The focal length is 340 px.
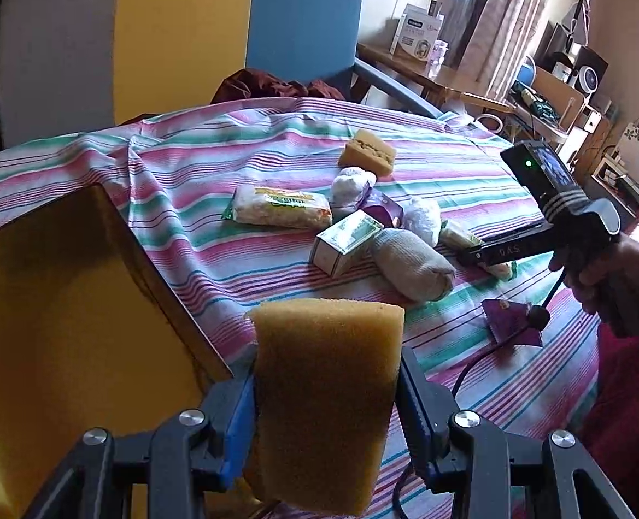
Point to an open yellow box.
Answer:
(29, 320)

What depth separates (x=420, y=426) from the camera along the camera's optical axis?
0.076 metres

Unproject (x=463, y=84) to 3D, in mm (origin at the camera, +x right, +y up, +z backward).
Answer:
(580, 715, -1139)

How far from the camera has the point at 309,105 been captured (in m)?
0.511

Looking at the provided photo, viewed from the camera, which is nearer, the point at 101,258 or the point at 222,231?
the point at 101,258

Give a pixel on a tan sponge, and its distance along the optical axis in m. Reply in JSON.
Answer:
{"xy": [324, 402], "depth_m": 0.100}

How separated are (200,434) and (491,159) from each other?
2.437 ft

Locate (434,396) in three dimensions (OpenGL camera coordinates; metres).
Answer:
(0.032, -0.038, -0.084)

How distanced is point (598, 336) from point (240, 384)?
1.442ft

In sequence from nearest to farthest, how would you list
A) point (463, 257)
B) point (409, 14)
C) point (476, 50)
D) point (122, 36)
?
point (463, 257)
point (122, 36)
point (409, 14)
point (476, 50)

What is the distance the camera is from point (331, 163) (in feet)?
1.472

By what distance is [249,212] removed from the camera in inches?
12.07

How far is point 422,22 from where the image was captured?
3.373 feet

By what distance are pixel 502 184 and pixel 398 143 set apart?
0.215 m

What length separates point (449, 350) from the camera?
266mm

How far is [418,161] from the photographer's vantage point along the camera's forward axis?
519 millimetres

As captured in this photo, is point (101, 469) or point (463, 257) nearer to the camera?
point (101, 469)

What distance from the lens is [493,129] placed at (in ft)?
3.770

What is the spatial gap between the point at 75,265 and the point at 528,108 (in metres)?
2.082
